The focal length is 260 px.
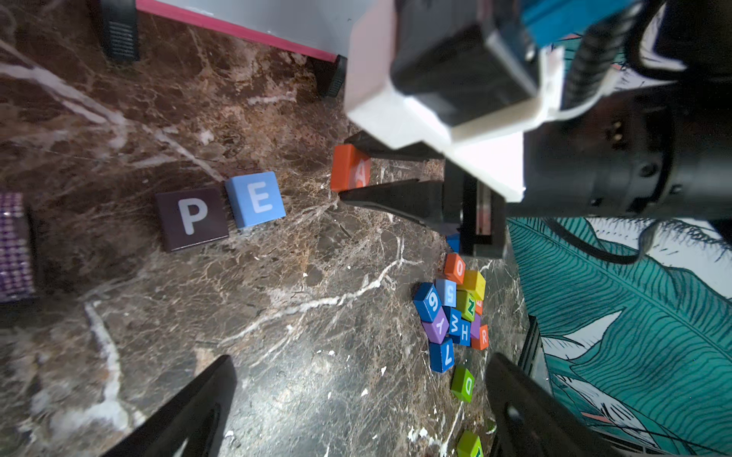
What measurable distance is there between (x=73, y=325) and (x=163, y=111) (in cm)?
10.7

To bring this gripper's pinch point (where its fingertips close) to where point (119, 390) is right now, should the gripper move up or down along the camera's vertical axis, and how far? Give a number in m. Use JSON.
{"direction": "down", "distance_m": 0.025}

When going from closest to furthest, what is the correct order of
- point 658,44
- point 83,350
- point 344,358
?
point 658,44
point 83,350
point 344,358

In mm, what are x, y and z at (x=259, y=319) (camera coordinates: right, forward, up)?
(-66, 170, -61)

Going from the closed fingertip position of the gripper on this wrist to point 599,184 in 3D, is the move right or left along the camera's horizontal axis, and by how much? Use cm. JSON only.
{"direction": "right", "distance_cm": 9.7}

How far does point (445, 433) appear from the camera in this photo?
306 millimetres

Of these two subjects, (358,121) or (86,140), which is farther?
(86,140)

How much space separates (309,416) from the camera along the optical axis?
0.616ft

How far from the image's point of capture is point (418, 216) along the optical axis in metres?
0.120

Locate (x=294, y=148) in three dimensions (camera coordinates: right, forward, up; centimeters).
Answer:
(-5.1, 20.3, 5.5)

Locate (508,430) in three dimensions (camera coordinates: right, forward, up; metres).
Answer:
(0.049, 0.084, -0.064)

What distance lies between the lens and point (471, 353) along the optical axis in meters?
0.375

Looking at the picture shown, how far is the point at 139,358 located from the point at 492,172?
0.582 feet

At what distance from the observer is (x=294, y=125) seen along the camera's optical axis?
0.206 metres

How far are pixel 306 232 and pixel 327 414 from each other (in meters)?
0.133

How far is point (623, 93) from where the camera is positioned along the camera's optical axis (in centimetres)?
9.9

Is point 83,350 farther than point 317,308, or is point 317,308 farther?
point 317,308

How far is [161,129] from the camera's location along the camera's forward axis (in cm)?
14.3

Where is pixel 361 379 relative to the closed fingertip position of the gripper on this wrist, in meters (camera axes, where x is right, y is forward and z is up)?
(0.002, 0.131, -0.080)

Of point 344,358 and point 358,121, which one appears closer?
point 358,121

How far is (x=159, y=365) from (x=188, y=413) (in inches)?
3.49

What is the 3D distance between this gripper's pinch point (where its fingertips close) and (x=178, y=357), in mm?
108

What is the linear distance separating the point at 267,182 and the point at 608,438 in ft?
3.109

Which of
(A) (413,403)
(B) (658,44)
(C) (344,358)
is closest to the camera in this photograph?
(B) (658,44)

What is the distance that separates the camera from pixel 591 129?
0.326 ft

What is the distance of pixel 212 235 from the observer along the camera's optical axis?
14.3 centimetres

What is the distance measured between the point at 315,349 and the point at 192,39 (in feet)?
0.700
